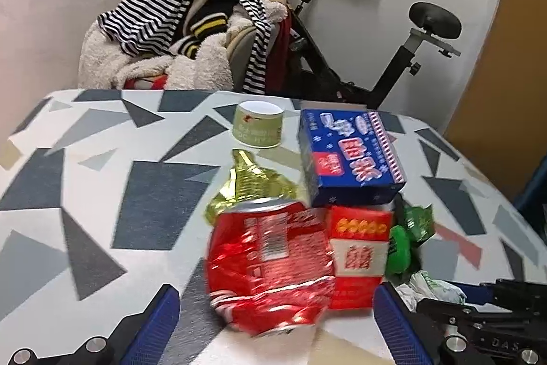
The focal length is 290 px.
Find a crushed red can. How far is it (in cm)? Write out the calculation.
Position in the image: (270, 269)
Edge pixels: (257, 199), (279, 331)
Span in pixels = √((279 − 257)² + (331 − 199)²) = 134 px
Actual span ≈ 9.3 cm
Depth = focal length × actual span ÷ span in pixels = 290 × 9.3 ÷ 134 = 20.1 cm
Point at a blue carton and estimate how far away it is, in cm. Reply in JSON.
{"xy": [350, 163], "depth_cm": 23.2}
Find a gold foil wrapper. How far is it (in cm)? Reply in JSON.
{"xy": [249, 180], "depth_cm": 29.2}
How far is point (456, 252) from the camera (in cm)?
33.2
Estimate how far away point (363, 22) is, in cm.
111.4
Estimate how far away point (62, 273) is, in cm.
21.6
